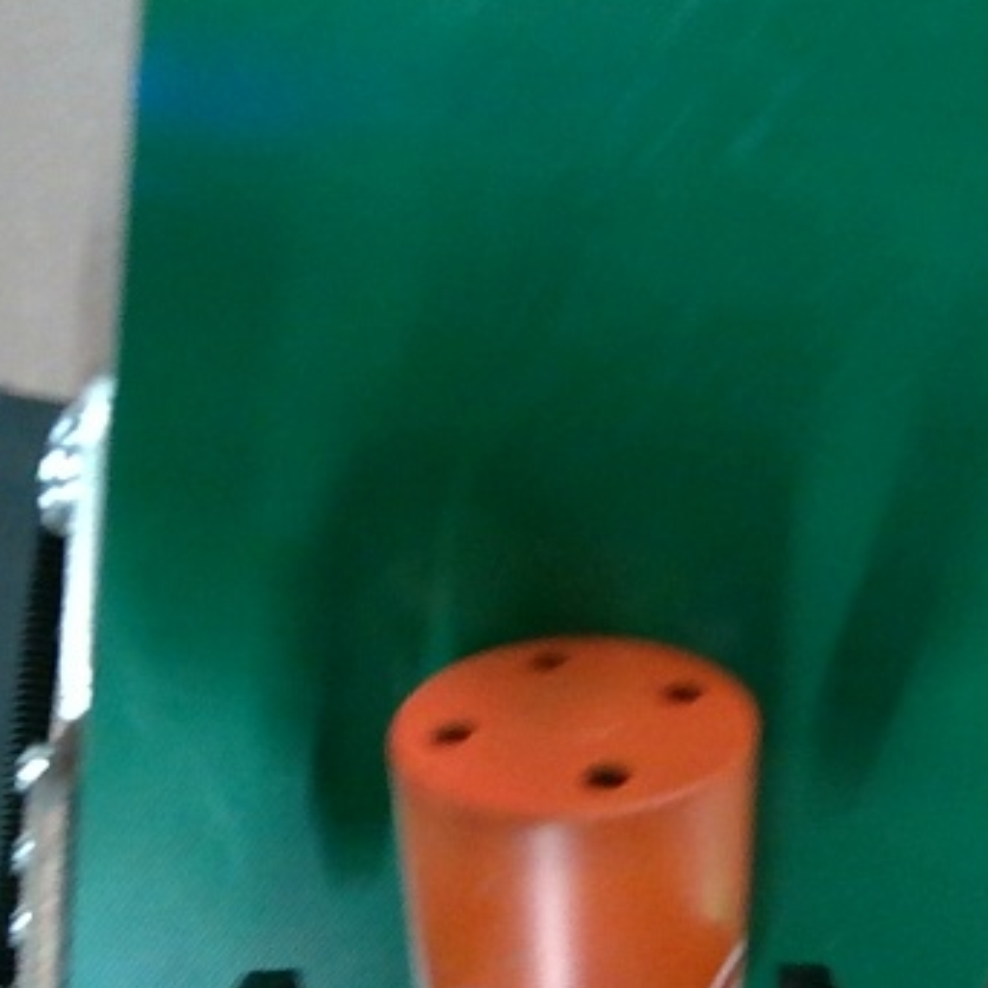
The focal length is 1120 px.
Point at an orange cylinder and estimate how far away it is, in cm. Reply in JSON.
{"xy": [576, 775], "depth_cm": 12.3}
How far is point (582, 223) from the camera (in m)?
0.133
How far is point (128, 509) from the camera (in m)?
0.140
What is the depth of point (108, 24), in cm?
17.9
